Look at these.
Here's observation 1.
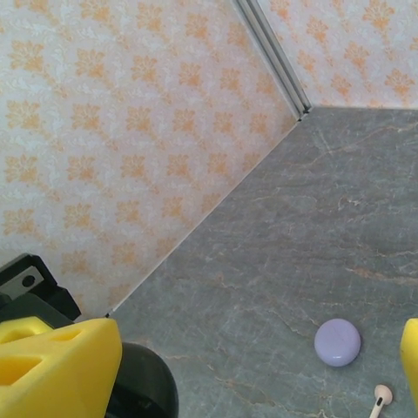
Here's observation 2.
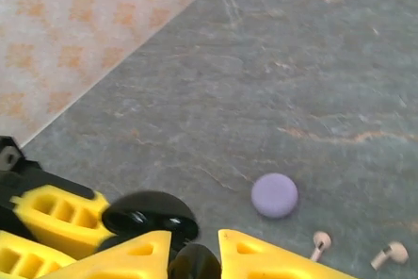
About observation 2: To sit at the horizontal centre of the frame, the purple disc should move left.
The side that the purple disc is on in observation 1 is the right.
